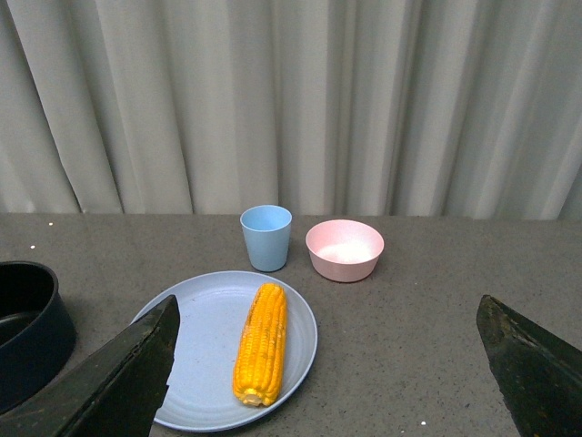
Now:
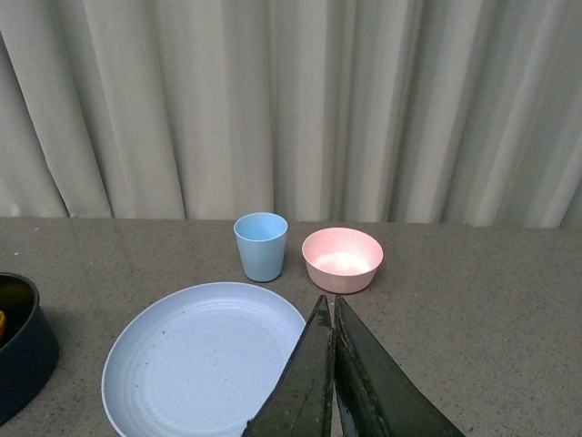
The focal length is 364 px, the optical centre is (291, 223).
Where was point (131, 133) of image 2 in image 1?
[141, 130]
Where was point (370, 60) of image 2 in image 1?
[370, 58]
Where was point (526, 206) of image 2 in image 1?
[526, 198]
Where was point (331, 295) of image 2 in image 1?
[334, 283]
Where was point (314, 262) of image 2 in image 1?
[317, 252]
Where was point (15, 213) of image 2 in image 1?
[30, 209]
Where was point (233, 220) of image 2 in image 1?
[239, 214]
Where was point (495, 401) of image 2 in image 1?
[490, 380]
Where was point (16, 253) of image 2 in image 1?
[33, 246]
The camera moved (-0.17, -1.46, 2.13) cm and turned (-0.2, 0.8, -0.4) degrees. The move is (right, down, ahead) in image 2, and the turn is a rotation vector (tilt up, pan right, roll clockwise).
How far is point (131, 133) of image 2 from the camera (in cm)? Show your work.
Same point in image 1: (141, 130)
Lens distortion: small
Without the rotation = (141, 130) rotated by (0.2, -0.8, 0.4) degrees = (136, 127)
Parallax in y = 127 - 133 = -6 px, too small to triangulate
Depth by eye ~ 59.7 cm
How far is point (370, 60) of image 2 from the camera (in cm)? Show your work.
Same point in image 1: (370, 58)
Lens distortion: small
Without the rotation = (370, 58) rotated by (0.2, -0.8, 0.4) degrees = (366, 57)
Parallax in x = 366 - 370 = -4 px, too small to triangulate
Depth by eye ~ 57.9 cm
